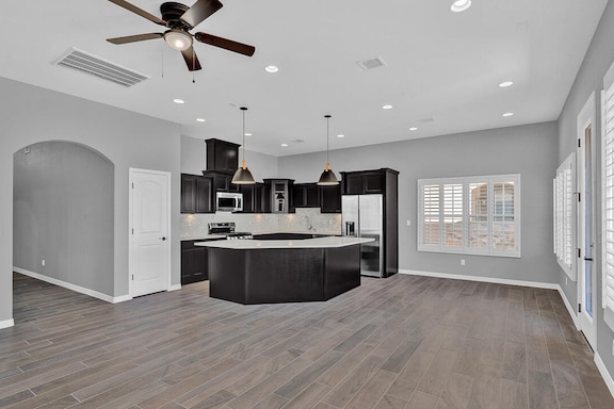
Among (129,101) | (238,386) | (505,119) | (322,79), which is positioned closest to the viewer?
(238,386)

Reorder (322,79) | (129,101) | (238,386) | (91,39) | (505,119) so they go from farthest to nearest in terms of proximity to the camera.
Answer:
(505,119)
(129,101)
(322,79)
(91,39)
(238,386)

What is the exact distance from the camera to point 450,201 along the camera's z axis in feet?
22.8

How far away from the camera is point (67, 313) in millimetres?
4671

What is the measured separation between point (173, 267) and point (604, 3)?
257 inches

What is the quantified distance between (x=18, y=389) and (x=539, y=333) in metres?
5.11

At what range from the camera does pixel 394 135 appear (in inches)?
283

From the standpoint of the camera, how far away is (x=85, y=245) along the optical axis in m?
5.74

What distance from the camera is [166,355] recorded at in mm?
3286

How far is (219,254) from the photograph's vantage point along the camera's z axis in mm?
5391

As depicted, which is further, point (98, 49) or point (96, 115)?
point (96, 115)

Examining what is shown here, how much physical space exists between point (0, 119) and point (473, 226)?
7678 millimetres

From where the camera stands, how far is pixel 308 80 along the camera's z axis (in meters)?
4.24

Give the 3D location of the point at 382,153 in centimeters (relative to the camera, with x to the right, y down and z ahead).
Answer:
(180, -120, 794)

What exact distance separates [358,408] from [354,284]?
3766mm

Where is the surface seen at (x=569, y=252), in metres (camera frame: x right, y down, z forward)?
(3.46, 0.64, 4.32)

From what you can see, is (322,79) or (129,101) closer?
(322,79)

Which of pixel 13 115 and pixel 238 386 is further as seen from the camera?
pixel 13 115

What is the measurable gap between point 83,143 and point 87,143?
2.1 inches

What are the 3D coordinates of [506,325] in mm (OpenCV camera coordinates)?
(2475, 1499, 4066)

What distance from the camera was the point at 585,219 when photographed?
3.64 meters

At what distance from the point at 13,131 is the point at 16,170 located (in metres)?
4.35

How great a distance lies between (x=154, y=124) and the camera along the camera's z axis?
5815mm
